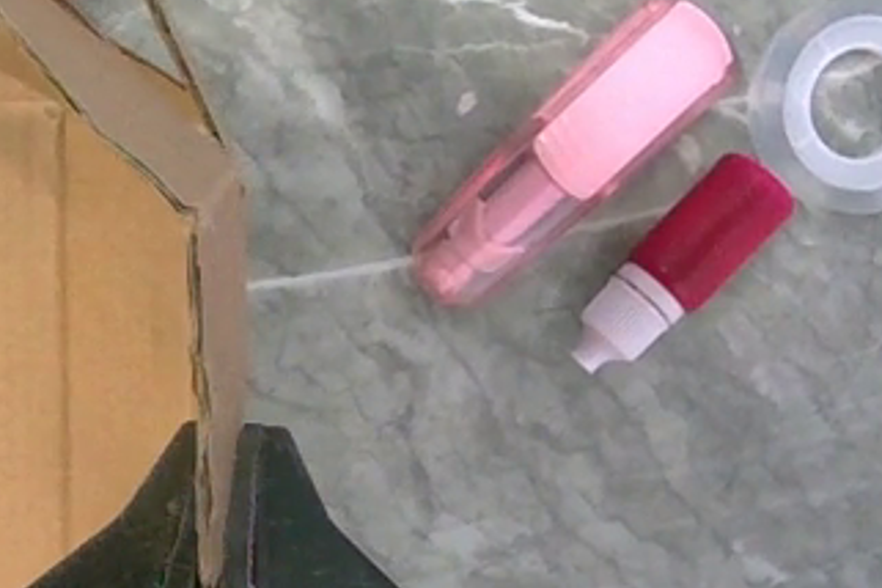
Q: If only the left half of the picture were kept, would the tape roll be cropped out?
a. yes
b. no
A: a
Q: If this photo were flipped horizontally, which side of the red bottle at (713,232) would the tape roll appear on, right or left?
a. right
b. left
A: b
Q: Turn the image upside down: which of the tape roll or the red bottle at (713,232) would now appear higher?
a. the red bottle
b. the tape roll
A: a
Q: Counting pixel rows from the top of the image, which of the tape roll or the red bottle at (713,232) has the lower row index?
a. the tape roll
b. the red bottle
A: a
